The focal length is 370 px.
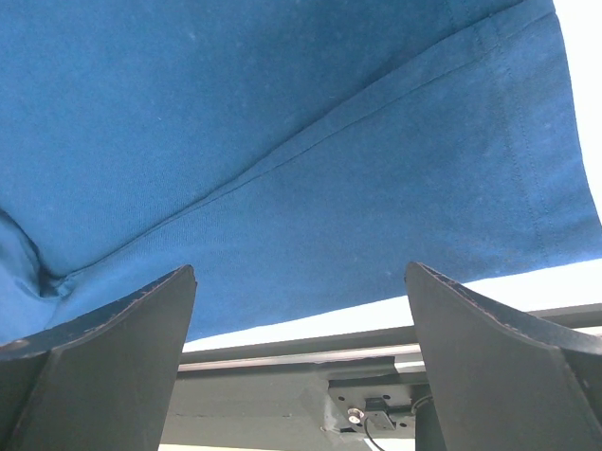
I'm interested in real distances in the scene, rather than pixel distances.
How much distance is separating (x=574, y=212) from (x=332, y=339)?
183 millimetres

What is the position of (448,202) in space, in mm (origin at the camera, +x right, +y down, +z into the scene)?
(76, -12, 190)

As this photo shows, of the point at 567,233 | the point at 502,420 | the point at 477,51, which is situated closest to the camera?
the point at 502,420

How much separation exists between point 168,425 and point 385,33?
49.5cm

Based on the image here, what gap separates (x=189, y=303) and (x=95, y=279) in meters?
0.219

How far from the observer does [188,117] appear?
0.673 feet

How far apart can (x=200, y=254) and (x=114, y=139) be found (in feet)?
0.305

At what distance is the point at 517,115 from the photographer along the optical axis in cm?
15.9

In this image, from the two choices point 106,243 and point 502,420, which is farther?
point 106,243

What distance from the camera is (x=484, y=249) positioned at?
19.7 cm

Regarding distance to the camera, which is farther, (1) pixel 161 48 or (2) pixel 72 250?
(2) pixel 72 250

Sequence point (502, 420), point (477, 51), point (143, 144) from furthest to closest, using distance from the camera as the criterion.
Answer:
1. point (143, 144)
2. point (477, 51)
3. point (502, 420)

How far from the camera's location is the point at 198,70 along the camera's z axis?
0.618ft

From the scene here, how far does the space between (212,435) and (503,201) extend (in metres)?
0.422

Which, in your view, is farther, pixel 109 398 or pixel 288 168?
pixel 288 168

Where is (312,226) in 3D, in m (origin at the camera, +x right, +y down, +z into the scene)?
(0.007, 0.001, 0.223)

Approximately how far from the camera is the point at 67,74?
21.2cm

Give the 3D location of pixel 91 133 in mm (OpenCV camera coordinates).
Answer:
(-131, -58, 231)

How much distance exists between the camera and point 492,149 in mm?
169

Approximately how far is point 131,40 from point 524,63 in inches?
7.26

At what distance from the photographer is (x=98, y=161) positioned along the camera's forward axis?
0.795 ft

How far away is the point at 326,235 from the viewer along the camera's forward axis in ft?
0.734

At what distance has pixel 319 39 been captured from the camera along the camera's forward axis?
16.5 cm
